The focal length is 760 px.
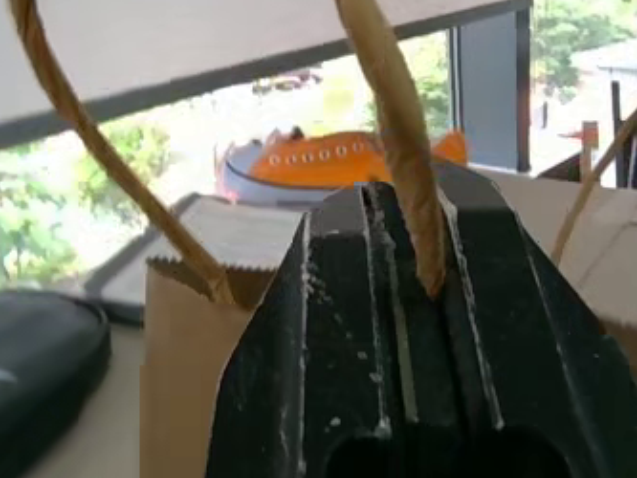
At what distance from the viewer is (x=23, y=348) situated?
1.731ft

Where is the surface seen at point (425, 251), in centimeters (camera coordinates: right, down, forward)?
(1.0, 0.1, 7.1)

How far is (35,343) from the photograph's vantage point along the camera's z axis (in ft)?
1.745

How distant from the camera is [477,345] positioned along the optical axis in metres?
0.062

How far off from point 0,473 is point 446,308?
0.451 m

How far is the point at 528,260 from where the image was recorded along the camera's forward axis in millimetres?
70

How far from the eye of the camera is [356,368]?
0.200 feet

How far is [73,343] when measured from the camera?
533mm

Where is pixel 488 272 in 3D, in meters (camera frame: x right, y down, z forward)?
(0.015, 0.003, 0.068)

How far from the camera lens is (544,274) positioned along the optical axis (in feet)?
0.227

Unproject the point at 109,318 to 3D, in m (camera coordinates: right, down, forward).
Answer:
(-0.165, 0.062, 0.614)

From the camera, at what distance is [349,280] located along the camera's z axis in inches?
2.67

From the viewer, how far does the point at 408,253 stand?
7.4cm

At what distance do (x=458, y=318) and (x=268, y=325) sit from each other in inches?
0.64
